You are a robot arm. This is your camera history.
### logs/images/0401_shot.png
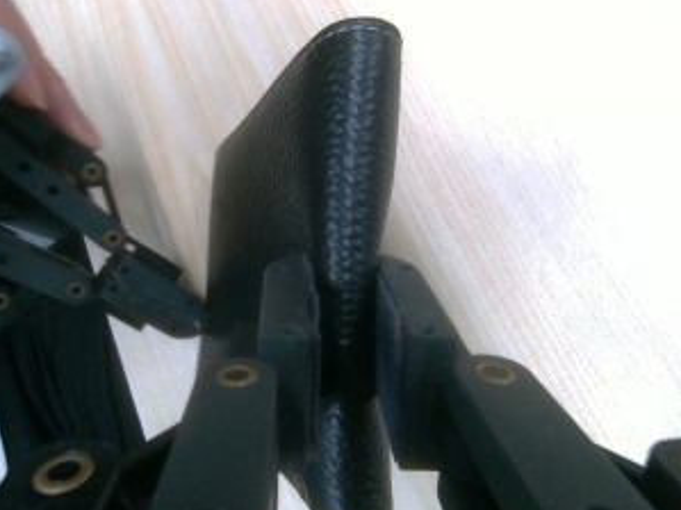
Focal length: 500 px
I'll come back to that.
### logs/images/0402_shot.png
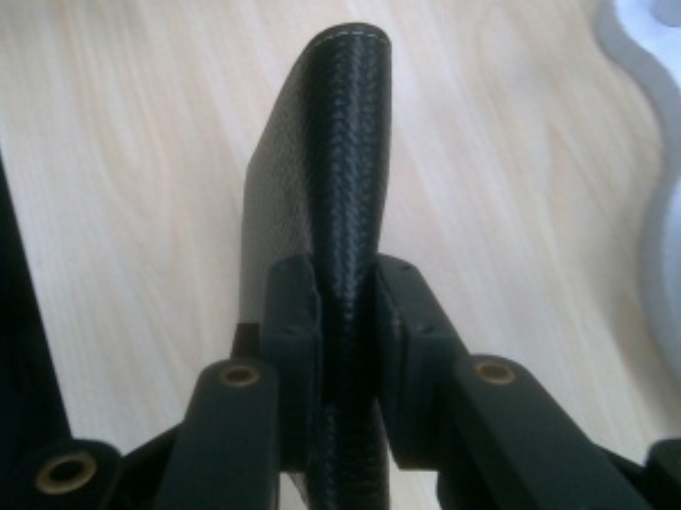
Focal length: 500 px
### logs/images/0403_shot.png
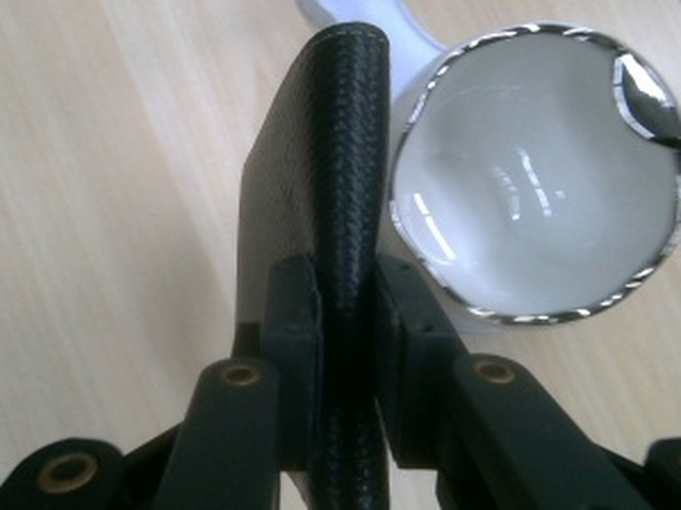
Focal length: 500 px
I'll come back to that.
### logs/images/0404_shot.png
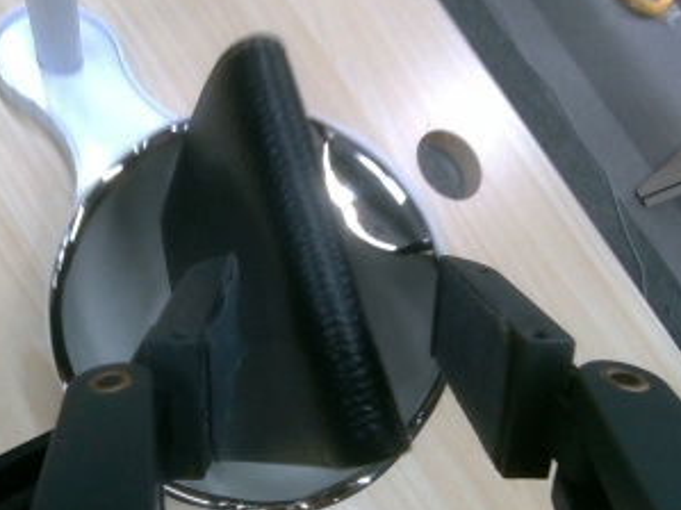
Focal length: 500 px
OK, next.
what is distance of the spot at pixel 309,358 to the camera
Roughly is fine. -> 4 inches
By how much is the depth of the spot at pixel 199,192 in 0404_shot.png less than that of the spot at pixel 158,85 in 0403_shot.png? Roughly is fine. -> 6 inches
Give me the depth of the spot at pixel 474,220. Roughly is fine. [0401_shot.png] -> 7 inches
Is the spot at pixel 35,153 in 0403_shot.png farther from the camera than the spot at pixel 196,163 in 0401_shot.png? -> yes
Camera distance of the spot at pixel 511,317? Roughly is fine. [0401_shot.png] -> 6 inches
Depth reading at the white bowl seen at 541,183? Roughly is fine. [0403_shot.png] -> 11 inches
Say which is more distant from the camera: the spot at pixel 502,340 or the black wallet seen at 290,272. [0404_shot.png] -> the black wallet seen at 290,272
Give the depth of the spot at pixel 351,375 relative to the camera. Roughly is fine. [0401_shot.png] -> 4 inches
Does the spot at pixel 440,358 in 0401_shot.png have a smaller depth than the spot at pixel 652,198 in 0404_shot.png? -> yes
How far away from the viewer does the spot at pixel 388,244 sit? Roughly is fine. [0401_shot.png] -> 7 inches
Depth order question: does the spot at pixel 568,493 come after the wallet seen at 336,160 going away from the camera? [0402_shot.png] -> no
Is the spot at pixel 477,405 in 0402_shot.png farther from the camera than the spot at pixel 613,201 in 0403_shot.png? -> no
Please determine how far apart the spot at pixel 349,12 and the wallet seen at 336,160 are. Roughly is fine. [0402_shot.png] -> 8 inches
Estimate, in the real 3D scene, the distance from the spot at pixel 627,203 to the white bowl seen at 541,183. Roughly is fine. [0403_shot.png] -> 2 inches
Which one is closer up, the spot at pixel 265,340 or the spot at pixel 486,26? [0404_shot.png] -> the spot at pixel 265,340
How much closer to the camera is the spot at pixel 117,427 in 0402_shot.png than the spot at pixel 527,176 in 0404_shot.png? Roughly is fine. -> 6 inches
